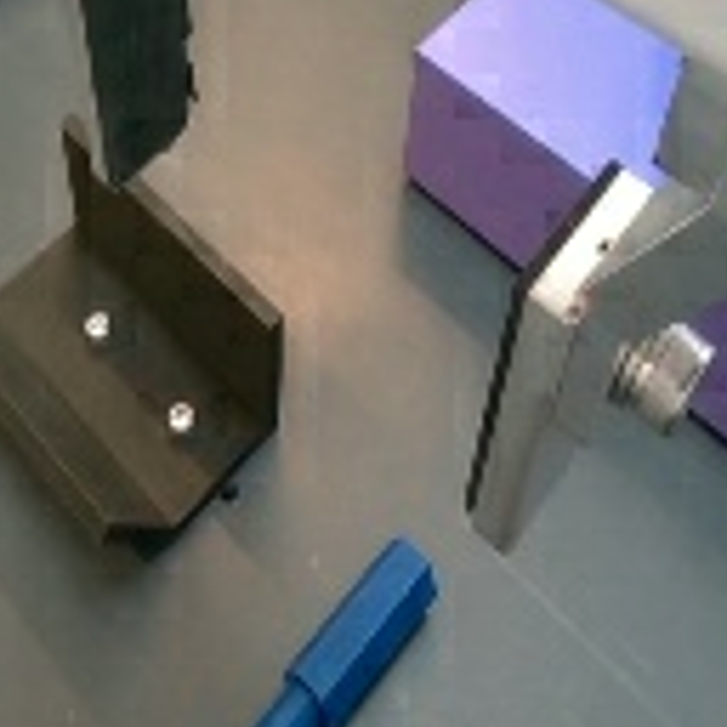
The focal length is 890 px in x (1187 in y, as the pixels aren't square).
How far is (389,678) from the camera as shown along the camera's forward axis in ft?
1.003

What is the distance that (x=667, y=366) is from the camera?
113 mm

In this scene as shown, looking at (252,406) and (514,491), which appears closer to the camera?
(514,491)

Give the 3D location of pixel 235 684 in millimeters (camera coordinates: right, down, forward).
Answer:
(-44, 83, 299)

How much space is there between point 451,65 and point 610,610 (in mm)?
178

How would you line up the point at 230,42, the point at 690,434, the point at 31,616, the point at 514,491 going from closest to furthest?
the point at 514,491, the point at 31,616, the point at 690,434, the point at 230,42

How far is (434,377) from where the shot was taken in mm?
374

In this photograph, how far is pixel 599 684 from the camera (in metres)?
0.313

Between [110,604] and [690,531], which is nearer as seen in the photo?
[110,604]

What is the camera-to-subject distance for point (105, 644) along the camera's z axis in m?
0.300

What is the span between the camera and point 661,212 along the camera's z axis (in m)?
0.104

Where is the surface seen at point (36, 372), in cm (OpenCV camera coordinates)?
(-13.0, 0.2, 34.2)

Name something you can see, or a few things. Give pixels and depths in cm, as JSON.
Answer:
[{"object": "board", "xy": [542, 99], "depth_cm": 37.9}, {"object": "fixture", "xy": [105, 372], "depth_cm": 35.0}]

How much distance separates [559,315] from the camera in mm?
110

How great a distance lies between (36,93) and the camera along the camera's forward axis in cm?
43.9

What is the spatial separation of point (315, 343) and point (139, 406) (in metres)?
0.077

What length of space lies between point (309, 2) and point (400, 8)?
0.160 feet

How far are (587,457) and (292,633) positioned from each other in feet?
0.430
